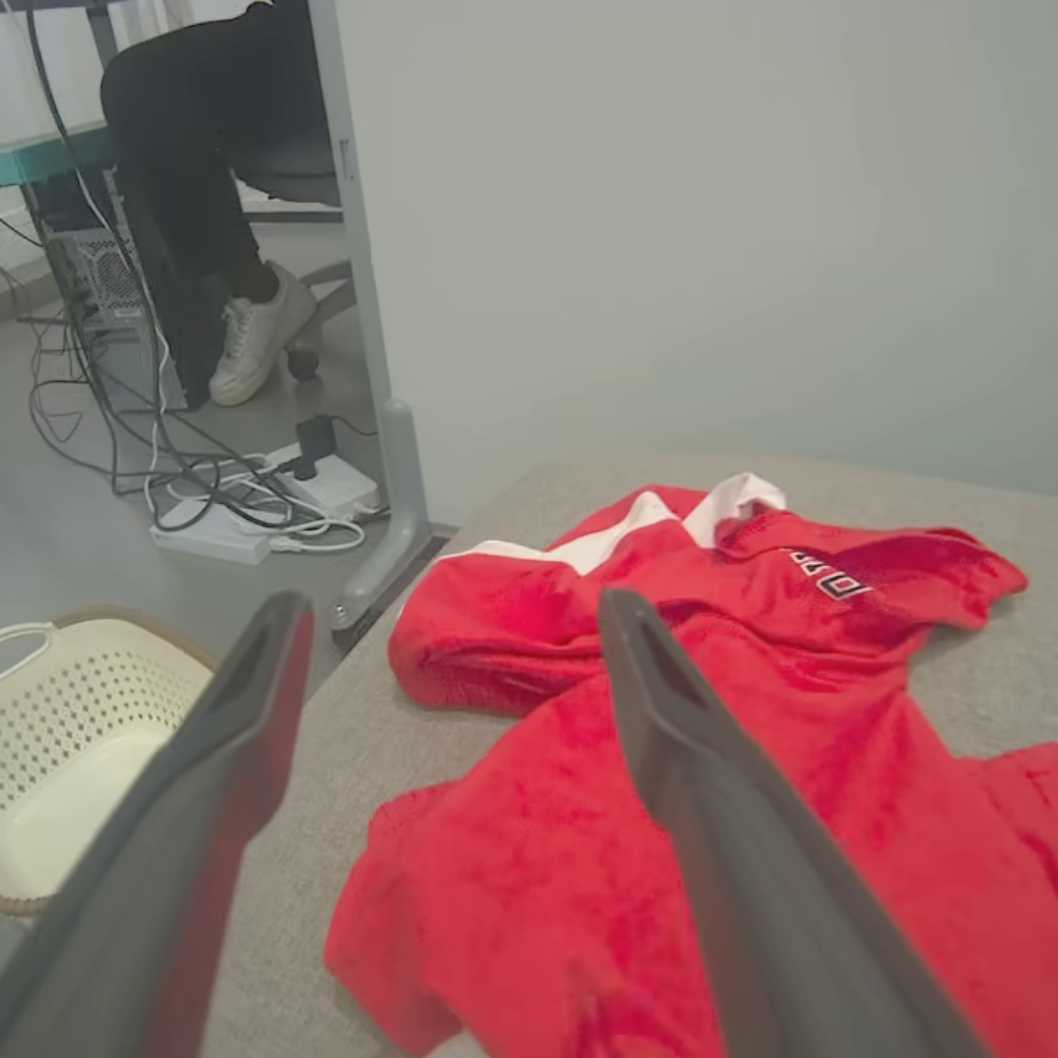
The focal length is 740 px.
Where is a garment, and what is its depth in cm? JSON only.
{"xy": [847, 764], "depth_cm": 22.1}
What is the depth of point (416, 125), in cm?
65.6
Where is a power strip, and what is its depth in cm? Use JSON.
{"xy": [218, 541], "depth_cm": 113.6}
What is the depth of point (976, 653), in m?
0.268
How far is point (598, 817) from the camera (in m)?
0.206
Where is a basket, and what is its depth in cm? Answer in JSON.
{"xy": [41, 722], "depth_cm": 75.5}
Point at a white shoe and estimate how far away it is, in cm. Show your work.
Pixel: (253, 332)
Opposite edges: (211, 390), (294, 276)
Size in the image = √((294 − 211)² + (390 − 276)²) = 141 px
Real size ≈ 29.1 cm
Distance from the camera = focal length × real size / size in the image = 740 × 29.1 / 141 = 152.7 cm
